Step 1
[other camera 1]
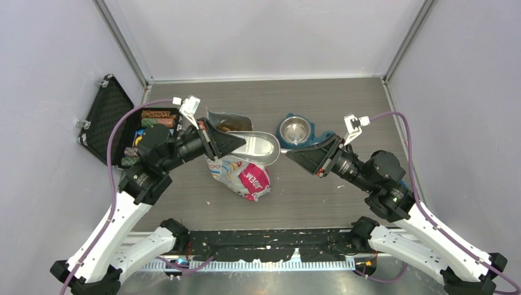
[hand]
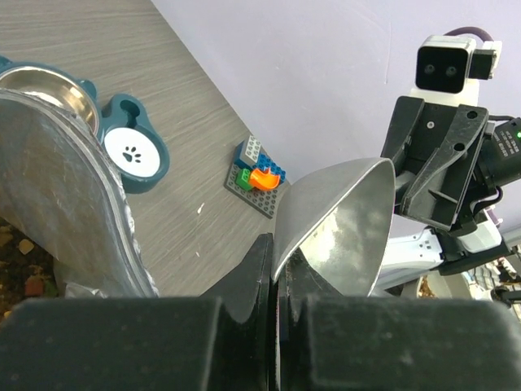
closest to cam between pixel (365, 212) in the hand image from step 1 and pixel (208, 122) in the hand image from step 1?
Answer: pixel (365, 212) in the hand image from step 1
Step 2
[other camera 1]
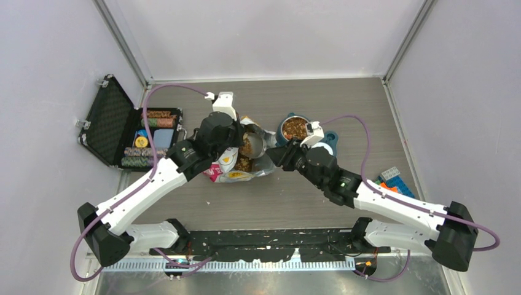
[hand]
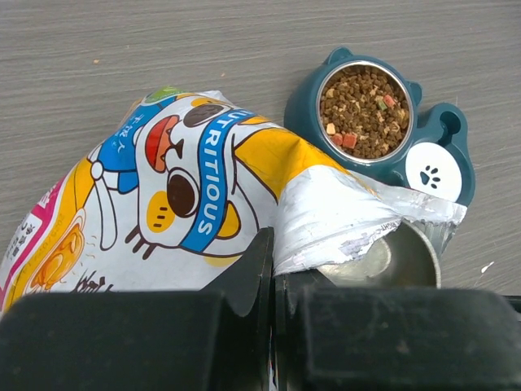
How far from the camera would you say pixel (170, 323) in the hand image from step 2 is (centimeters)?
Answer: 3.4 cm
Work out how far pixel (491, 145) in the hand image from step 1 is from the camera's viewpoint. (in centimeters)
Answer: 31.8 cm
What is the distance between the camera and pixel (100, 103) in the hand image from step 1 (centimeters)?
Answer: 59.2 cm
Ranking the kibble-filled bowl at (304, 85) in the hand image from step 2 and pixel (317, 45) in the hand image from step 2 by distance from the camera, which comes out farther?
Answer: pixel (317, 45) in the hand image from step 2
